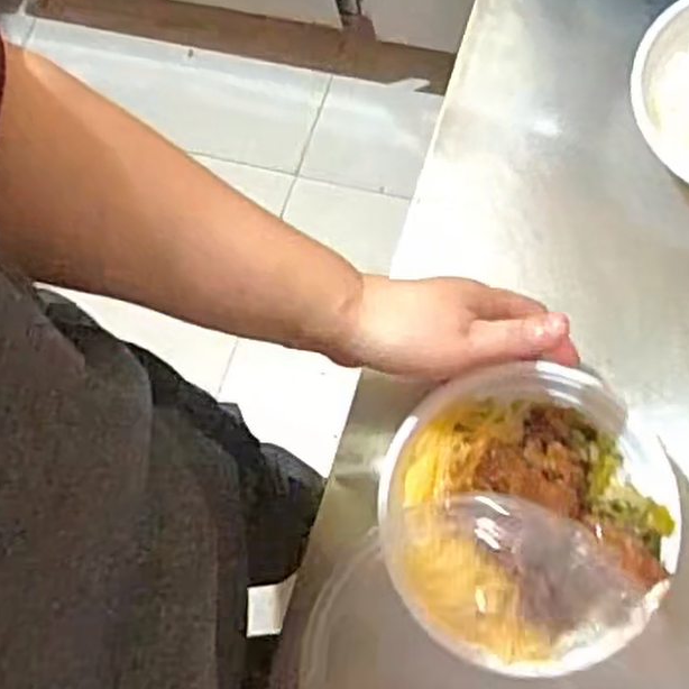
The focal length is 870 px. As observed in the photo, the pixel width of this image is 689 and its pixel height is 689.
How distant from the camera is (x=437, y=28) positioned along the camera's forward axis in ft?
3.847

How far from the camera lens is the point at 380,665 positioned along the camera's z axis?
50.8 cm

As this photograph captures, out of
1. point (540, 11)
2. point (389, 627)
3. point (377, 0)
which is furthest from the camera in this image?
point (377, 0)

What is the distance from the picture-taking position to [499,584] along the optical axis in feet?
1.549

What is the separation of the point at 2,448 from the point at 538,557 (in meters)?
0.296

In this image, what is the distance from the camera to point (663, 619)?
19.96 inches

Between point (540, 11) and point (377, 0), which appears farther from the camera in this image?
point (377, 0)

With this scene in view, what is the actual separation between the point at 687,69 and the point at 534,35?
4.53 inches

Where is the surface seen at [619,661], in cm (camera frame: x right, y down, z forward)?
(16.2, 18.4, 50.6)

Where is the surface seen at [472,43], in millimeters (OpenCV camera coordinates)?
(95, -223, 618)

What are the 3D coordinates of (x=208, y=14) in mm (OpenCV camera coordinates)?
(-226, -556, 1449)

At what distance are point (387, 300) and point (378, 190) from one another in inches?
39.01

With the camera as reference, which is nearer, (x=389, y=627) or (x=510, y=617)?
(x=510, y=617)

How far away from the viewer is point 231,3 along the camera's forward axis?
129.0 centimetres

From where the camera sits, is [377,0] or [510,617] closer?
[510,617]

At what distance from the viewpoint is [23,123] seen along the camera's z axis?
0.368 m

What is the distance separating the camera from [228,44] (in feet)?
4.843

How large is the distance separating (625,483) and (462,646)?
127 mm

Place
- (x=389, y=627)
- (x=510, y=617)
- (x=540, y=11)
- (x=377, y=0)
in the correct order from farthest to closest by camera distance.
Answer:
(x=377, y=0), (x=540, y=11), (x=389, y=627), (x=510, y=617)

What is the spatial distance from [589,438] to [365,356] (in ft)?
0.512

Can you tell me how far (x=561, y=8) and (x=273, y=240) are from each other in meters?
0.329

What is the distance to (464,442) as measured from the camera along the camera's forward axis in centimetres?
49.6

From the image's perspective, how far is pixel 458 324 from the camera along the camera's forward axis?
0.434m
